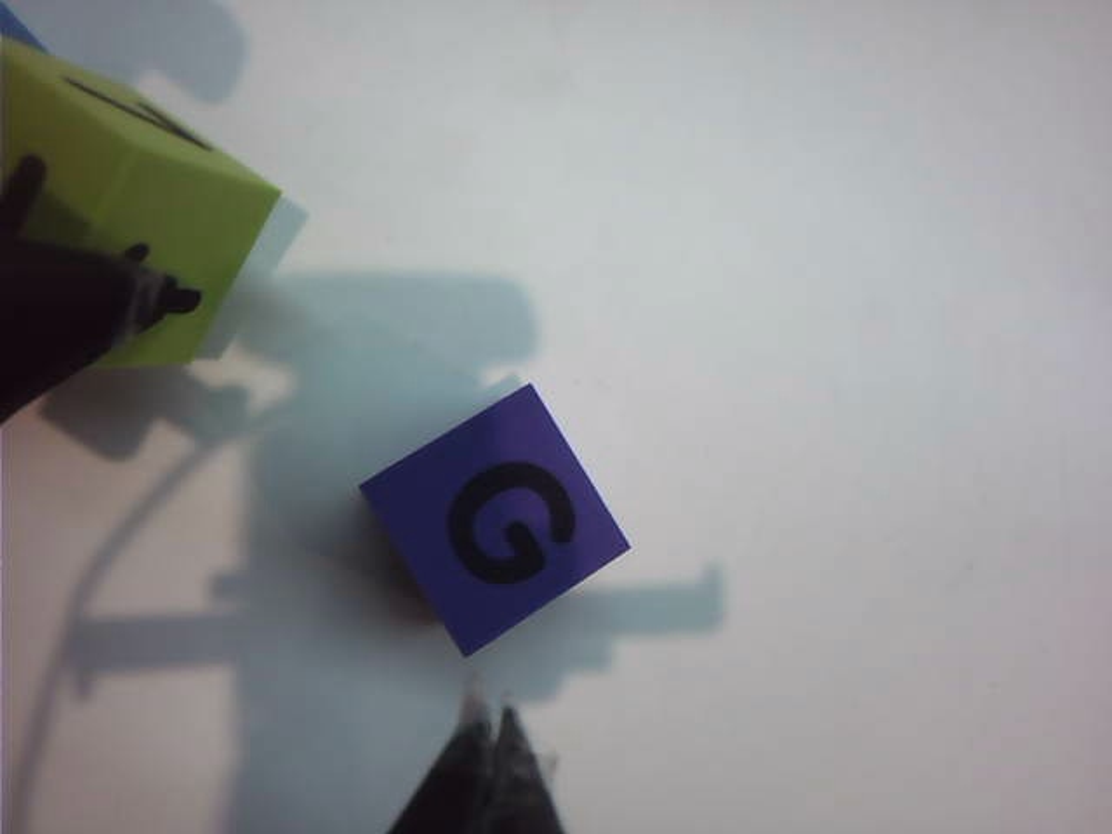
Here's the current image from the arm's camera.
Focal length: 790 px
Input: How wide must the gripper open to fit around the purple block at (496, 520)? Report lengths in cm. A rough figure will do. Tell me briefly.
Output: My estimate is 5 centimeters.
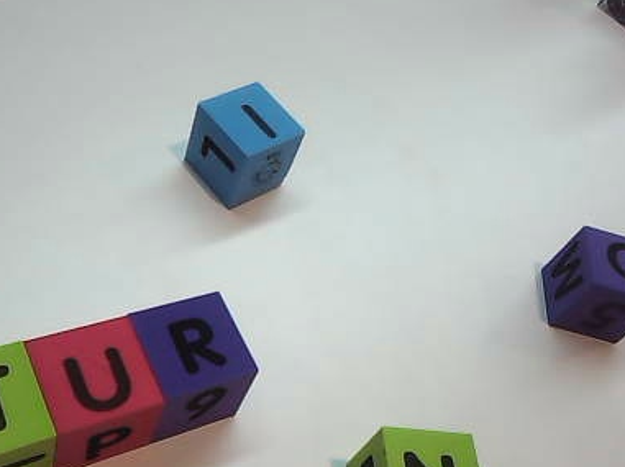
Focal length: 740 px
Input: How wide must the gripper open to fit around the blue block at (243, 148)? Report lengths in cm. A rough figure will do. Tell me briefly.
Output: My estimate is 7 centimeters.
